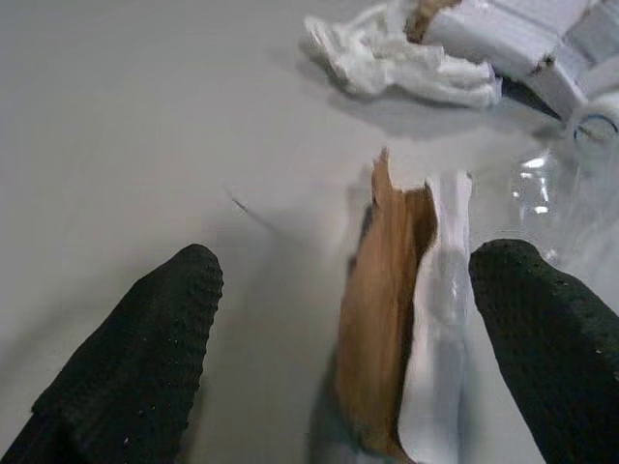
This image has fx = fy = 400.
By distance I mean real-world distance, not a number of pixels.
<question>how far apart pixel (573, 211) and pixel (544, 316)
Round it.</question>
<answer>About 11 centimetres.</answer>
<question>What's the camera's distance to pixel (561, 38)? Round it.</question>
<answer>About 18 centimetres.</answer>
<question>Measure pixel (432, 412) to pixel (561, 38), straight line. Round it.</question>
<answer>About 18 centimetres.</answer>
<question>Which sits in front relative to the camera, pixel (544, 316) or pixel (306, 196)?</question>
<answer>Pixel (544, 316).</answer>
